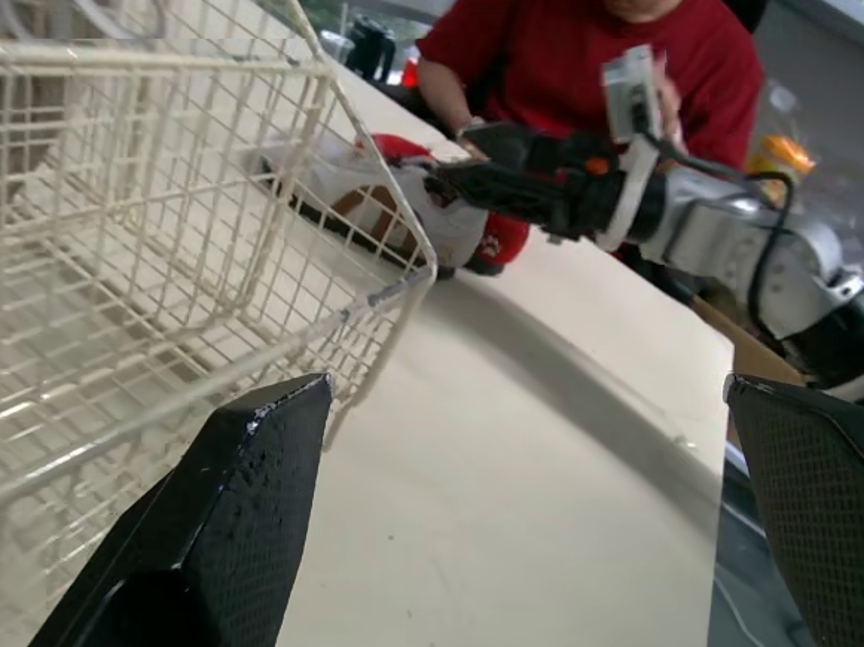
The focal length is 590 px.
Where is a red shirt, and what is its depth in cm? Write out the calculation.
Location: (555, 36)
Edge pixels: (435, 26), (759, 85)
Size in the image = √((759 - 435)² + (85 - 26)²) = 329 px
Actual size ≈ 52.7 cm
Depth = focal length × actual size / size in the image = 590 × 52.7 / 329 = 94.5 cm
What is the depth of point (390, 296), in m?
0.192
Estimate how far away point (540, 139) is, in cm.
36.8
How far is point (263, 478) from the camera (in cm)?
7.2
